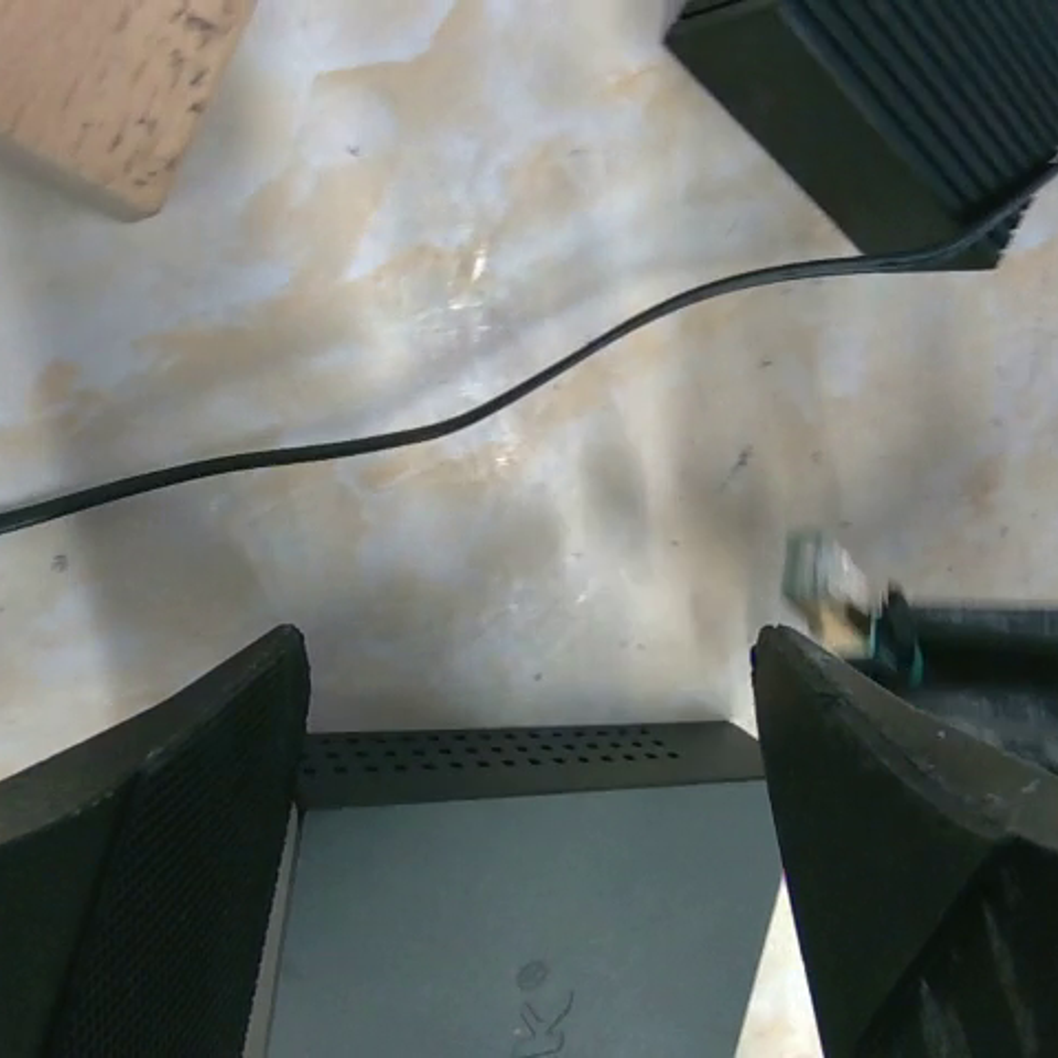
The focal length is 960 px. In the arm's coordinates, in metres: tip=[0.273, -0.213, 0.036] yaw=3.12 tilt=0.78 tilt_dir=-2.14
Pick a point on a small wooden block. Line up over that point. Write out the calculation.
Small wooden block: at (73, 82)
Spot straight below the gripper: (473, 611)
Offset right in the picture: about -0.058 m
Offset up in the picture: about 0.076 m
Picture right, in the arm's axes = (cos(yaw), sin(yaw)) = (cos(3.12), sin(3.12)) = (-1.000, 0.022)
Picture up, in the arm's axes = (-sin(yaw), cos(yaw)) = (-0.022, -1.000)
Move = offset right * picture right + offset up * picture up = -0.058 * (-1.000, 0.022) + 0.076 * (-0.022, -1.000) = (0.056, -0.077) m
New position = tip + move = (0.273, -0.213) + (0.056, -0.077) = (0.329, -0.290) m
Length of the move = sqrt(0.056^2 + (-0.077)^2) = 0.095 m
Lined up before moving (within 0.02 m)? 0.095 >= 0.02, so no
